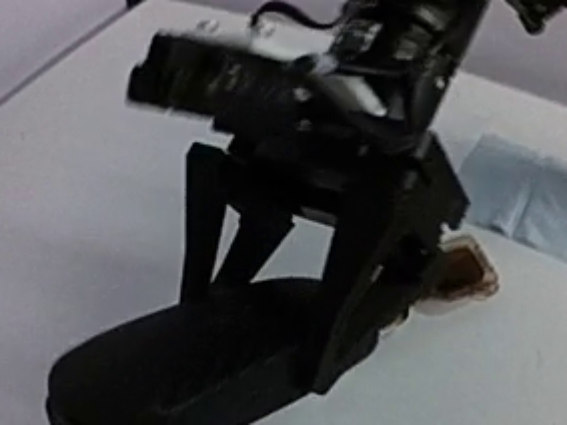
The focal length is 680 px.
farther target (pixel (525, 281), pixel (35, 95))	Pixel (35, 95)
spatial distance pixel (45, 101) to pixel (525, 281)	0.497m
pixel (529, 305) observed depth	0.490m
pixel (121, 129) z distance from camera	0.639m
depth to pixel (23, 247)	0.515m
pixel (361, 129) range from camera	0.235m
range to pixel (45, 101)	0.676m
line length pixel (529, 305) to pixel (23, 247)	0.396m
